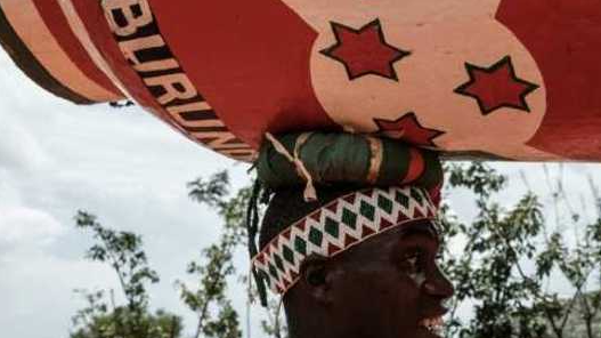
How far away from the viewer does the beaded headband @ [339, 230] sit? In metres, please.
1.33m.
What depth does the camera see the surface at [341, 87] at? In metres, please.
1.22m.
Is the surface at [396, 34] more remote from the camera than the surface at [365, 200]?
No.
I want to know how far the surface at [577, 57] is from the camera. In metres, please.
1.15m.
